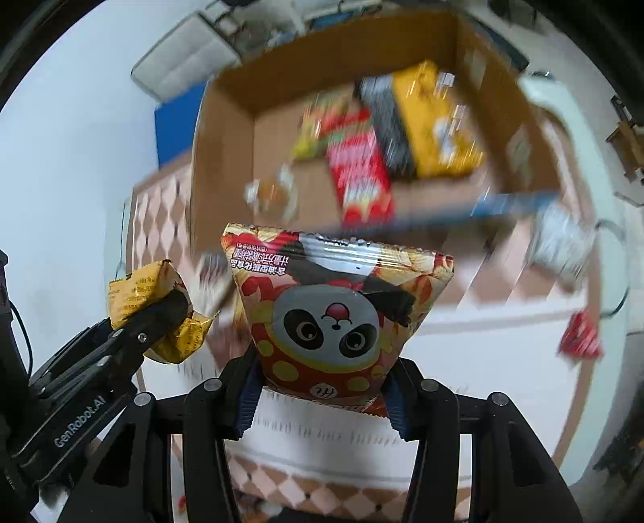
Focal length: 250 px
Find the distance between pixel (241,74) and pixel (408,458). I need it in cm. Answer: Roughly 56.4 centimeters.
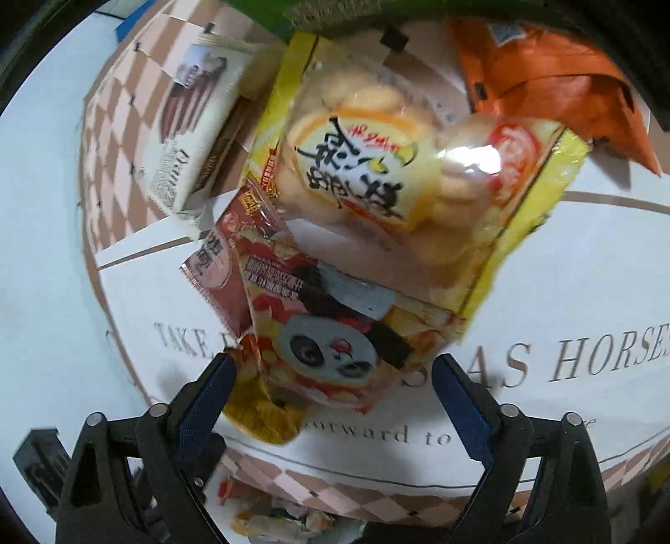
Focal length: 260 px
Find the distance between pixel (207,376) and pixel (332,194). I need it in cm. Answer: Roughly 7.9 centimeters.
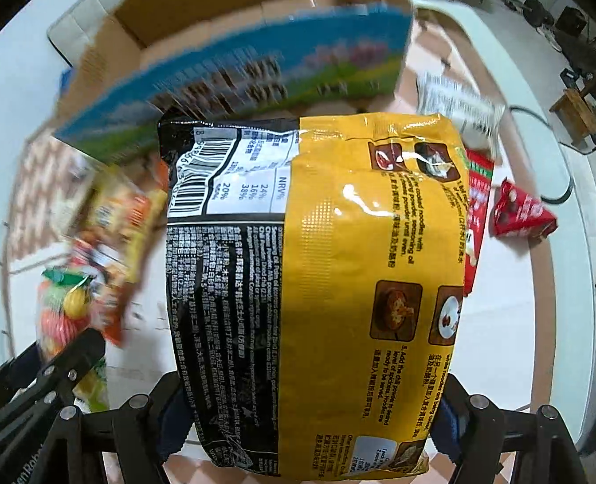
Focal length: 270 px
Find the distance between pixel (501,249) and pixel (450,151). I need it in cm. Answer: Roughly 10.7 centimeters.
